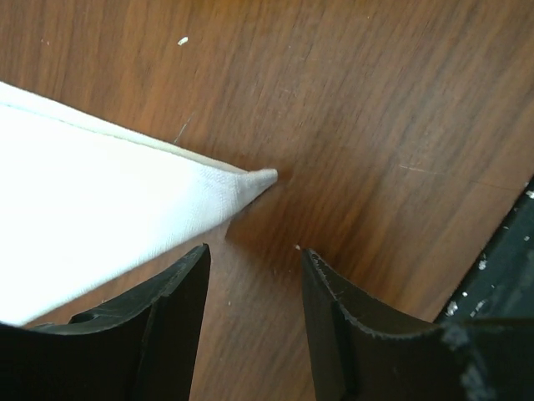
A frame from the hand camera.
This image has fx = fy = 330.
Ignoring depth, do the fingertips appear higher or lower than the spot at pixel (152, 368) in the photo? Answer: higher
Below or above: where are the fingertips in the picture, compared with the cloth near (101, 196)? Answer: below
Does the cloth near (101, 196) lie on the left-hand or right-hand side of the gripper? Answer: left
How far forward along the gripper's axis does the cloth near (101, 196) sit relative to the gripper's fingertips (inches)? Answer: about 1.6 inches
